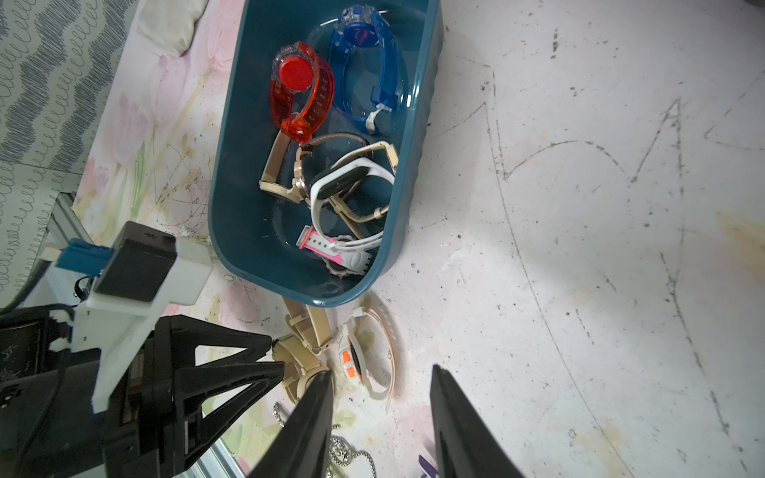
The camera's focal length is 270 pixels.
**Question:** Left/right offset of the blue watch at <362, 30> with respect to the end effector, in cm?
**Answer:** 1.5 cm left

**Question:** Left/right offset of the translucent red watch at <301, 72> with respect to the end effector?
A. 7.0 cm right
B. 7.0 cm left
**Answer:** B.

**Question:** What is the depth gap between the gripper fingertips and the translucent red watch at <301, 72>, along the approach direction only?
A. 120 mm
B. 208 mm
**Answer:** B.

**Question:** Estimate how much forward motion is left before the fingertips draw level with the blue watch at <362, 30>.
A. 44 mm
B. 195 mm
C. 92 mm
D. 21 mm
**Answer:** B.

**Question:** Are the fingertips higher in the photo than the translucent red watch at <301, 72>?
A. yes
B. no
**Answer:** B.

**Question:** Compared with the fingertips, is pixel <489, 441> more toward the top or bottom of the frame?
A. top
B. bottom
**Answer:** B.

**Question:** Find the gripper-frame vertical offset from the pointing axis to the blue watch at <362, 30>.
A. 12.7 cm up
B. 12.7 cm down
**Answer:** A.

